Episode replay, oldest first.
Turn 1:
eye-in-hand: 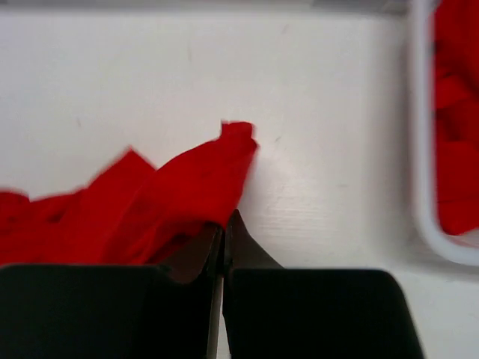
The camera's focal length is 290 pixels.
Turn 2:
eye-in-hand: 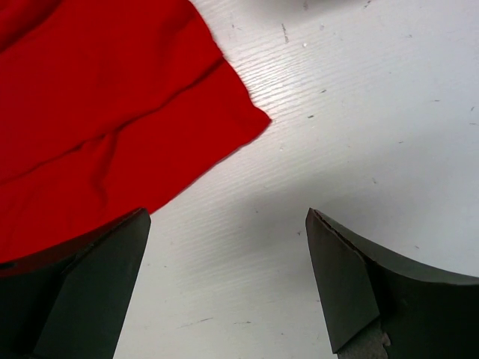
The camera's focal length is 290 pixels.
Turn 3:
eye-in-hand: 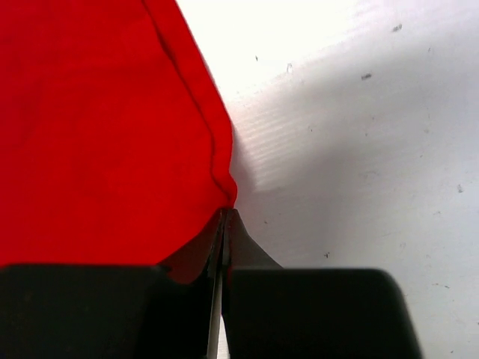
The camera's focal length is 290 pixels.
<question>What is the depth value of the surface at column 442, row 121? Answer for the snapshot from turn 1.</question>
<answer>about 27.9 centimeters</answer>
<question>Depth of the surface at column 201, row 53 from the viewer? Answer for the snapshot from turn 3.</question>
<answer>about 14.2 centimeters</answer>
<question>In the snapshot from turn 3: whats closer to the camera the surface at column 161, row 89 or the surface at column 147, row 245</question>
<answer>the surface at column 161, row 89</answer>
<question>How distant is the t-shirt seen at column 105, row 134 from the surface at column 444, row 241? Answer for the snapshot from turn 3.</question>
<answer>about 19.5 centimeters</answer>
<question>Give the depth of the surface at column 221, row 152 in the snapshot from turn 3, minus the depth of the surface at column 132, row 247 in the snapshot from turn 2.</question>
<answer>3.0 centimeters</answer>
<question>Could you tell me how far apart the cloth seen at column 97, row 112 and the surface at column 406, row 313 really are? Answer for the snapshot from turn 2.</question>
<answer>about 26.7 centimeters</answer>
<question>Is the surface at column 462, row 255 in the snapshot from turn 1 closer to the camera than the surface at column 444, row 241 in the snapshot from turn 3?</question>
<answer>no</answer>
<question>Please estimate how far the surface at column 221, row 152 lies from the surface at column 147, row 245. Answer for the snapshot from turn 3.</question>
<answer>about 8.1 centimeters</answer>
